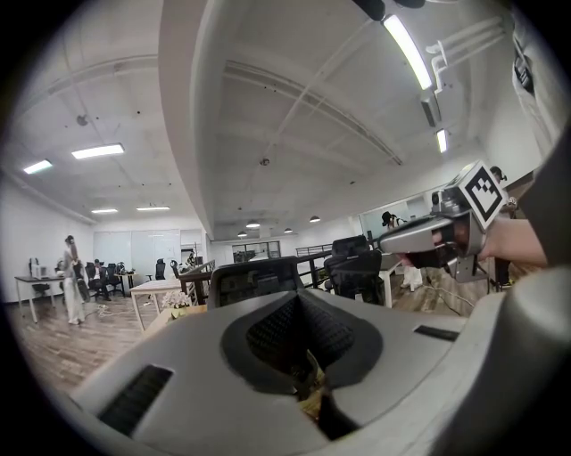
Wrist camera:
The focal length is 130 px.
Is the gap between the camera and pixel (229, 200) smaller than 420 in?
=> yep
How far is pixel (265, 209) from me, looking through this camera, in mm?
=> 5472 mm
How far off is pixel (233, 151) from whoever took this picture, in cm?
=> 246.1 cm
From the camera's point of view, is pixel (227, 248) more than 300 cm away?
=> yep
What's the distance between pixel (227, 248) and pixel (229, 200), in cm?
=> 188.4 cm
